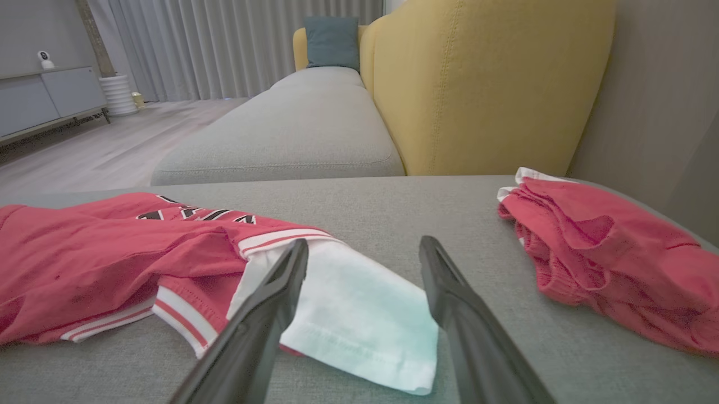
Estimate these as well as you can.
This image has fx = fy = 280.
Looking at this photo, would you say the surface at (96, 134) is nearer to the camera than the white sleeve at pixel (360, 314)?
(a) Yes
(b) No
b
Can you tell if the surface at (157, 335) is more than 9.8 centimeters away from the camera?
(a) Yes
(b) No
a
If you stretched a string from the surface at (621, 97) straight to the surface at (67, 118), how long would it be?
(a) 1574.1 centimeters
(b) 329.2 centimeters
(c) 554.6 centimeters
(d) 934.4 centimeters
b
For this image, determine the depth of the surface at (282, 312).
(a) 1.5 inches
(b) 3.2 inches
b
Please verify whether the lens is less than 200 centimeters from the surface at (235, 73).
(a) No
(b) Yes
a
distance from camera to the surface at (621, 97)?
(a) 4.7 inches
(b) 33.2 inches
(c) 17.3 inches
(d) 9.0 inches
c
